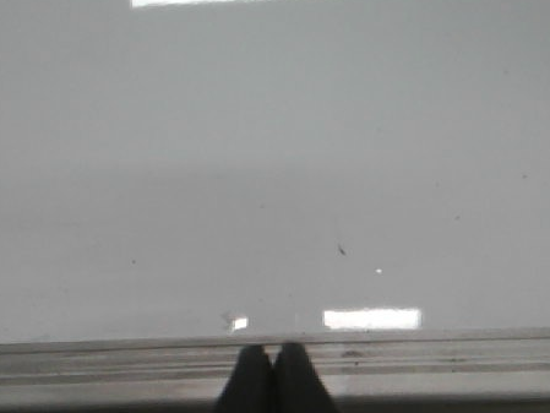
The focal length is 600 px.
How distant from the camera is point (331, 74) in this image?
0.183 metres

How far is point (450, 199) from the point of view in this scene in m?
0.179

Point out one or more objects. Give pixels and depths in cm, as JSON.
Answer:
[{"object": "rail", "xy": [486, 354], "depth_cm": 17.4}]

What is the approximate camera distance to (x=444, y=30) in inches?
7.25

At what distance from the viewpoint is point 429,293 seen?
0.177 metres

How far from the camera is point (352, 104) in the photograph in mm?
183

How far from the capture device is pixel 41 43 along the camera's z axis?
0.185m

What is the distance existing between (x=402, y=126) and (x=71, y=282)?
0.109 metres

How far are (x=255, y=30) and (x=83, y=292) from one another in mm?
95

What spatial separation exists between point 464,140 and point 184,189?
0.085 m

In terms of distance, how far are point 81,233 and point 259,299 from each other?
0.057 metres

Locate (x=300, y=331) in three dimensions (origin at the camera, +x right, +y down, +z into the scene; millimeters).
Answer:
(8, 37, 177)

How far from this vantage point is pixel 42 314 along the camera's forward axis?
178 millimetres

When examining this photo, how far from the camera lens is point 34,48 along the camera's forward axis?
185 millimetres

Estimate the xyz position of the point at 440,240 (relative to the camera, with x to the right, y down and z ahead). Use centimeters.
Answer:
(4.9, 1.0, 17.8)
